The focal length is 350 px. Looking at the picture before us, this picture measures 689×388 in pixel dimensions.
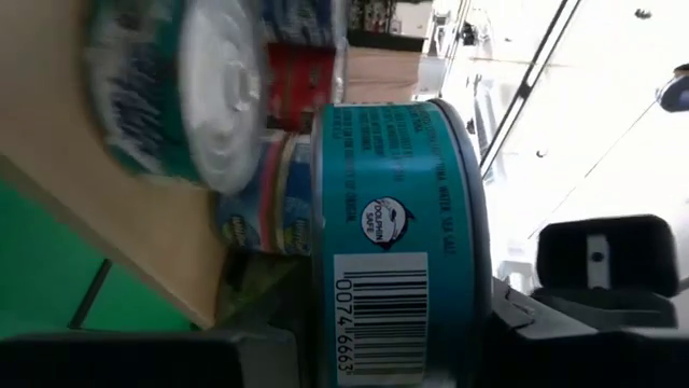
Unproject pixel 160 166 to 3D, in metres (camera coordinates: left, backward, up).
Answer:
(0.069, -0.128, 0.011)

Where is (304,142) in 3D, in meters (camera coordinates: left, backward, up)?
(0.027, -0.216, 0.034)

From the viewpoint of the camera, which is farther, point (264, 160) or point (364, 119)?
point (264, 160)

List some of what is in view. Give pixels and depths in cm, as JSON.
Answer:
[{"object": "teal-labelled tin", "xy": [393, 237], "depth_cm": 6.5}]

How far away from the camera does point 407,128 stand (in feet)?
0.252

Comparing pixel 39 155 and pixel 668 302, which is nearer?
pixel 39 155

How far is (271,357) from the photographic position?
0.046 m

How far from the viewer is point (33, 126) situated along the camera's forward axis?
99 mm

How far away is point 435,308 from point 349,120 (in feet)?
0.145

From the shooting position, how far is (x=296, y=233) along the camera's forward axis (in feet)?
0.685

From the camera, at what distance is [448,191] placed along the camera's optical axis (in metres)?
0.068

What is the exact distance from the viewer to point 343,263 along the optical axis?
0.065 meters

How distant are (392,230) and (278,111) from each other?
7.87 inches

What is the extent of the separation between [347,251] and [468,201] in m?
0.025

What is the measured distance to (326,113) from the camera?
82 mm

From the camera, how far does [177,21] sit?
10.2 centimetres

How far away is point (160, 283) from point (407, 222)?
0.155m

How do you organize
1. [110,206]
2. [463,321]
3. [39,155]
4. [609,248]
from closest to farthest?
[463,321] < [39,155] < [110,206] < [609,248]
